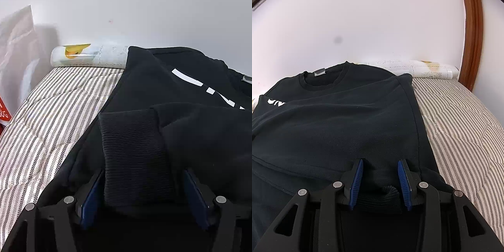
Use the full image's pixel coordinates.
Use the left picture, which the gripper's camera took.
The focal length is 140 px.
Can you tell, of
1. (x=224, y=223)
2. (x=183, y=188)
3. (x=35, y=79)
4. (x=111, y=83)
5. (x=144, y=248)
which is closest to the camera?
(x=224, y=223)

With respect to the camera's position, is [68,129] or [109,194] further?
[68,129]

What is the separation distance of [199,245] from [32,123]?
22.5cm

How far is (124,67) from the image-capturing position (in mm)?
264

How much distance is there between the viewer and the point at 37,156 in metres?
0.13

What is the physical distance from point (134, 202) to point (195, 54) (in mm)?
289

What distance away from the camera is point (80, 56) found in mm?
255

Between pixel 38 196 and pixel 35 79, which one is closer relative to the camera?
pixel 38 196

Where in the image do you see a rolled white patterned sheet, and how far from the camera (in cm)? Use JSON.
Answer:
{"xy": [91, 55], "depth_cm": 25.4}

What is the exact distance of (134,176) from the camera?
0.325ft

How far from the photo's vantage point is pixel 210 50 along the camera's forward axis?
26.0cm

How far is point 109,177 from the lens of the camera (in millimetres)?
98

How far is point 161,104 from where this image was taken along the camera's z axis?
0.524 feet

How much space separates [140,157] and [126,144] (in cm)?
1.4

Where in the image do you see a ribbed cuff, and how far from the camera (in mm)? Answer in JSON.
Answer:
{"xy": [134, 158], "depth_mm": 103}

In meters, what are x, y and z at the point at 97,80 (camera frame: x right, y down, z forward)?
(-0.051, -0.078, 0.238)

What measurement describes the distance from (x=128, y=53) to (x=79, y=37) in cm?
14.6

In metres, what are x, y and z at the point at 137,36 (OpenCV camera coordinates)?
(0.019, -0.197, 0.270)

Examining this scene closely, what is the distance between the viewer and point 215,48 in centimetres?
25.4
